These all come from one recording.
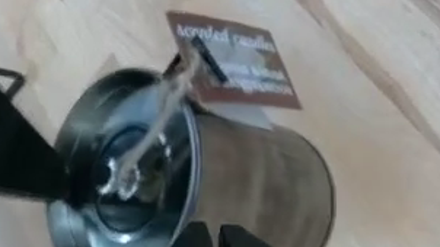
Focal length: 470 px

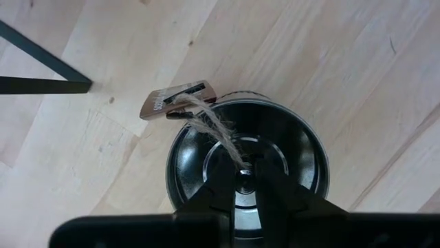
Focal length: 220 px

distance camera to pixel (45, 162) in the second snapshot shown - 20.7cm.
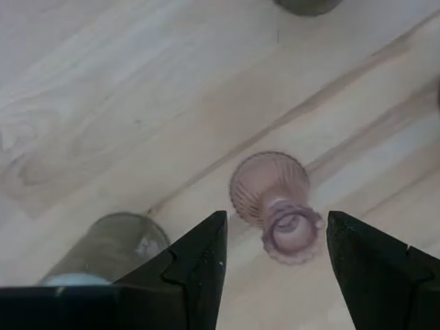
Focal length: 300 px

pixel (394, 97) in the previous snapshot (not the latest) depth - 16.0cm.
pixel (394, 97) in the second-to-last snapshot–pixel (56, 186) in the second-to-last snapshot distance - 30.1cm.
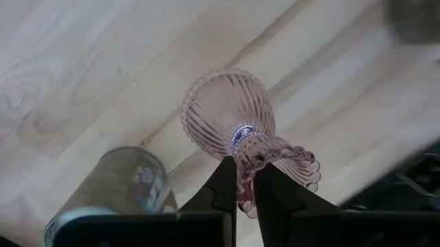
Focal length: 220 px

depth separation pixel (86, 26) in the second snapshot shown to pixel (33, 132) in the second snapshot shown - 2.9cm.
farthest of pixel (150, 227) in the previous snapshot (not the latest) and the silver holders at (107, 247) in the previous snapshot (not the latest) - Pixel (150, 227) in the previous snapshot (not the latest).
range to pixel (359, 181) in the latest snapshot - 28.4cm.
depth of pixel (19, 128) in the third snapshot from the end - 20.1cm.
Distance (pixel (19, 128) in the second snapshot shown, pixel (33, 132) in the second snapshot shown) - 1.4cm.
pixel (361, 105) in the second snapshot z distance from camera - 16.4cm.
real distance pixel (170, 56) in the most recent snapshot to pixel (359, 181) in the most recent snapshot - 27.3cm.
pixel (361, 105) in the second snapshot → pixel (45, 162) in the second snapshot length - 27.7cm.
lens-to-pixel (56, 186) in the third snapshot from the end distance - 21.4cm.
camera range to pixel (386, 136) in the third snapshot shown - 24.6cm.
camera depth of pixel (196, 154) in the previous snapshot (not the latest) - 25.4cm.
